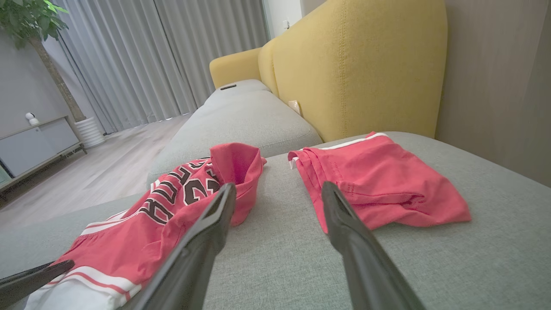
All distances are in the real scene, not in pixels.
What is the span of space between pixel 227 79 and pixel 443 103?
8.367 ft

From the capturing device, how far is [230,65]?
258.1 cm

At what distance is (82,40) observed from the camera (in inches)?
113.13

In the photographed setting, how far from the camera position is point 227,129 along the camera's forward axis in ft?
2.38

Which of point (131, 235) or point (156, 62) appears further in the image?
point (156, 62)

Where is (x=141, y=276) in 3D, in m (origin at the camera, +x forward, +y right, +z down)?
(0.200, -0.129, 0.100)

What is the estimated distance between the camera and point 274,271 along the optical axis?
19.8 centimetres

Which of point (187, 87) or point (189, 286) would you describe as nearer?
point (189, 286)

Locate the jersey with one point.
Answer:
(142, 228)

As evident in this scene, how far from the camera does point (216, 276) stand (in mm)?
203

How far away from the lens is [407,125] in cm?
57.7

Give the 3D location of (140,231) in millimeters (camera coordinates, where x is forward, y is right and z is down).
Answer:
(233, -150, 66)

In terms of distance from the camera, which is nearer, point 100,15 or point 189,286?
point 189,286

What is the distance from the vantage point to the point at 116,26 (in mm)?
2896

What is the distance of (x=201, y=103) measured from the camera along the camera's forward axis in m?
3.53

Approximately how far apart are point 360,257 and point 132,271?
0.757ft

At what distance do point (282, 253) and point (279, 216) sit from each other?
0.05 meters

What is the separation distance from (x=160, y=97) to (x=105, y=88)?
799 mm
